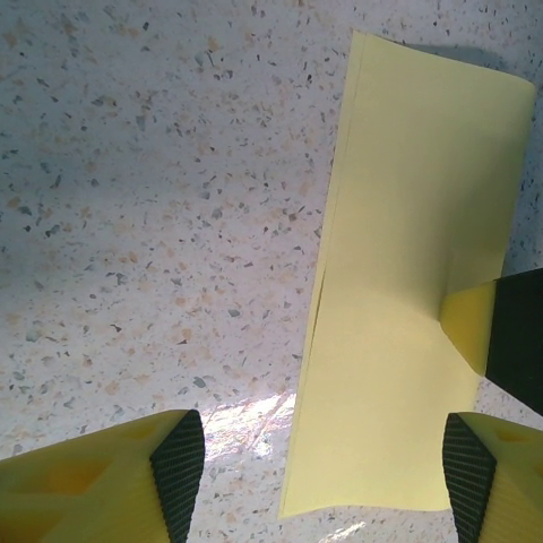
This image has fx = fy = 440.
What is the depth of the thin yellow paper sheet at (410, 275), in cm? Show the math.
Actual span ≈ 20.9 cm
Opposite edges: (374, 504), (445, 59)
Span in pixels = sqrt((445 - 374)^2 + (504 - 59)^2) = 451 px
Distance = focal length * actual span / span in pixels = 440 * 20.9 / 451 = 20.4 cm
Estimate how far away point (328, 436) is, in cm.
18.8
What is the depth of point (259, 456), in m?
0.170
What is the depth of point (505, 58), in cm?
21.6
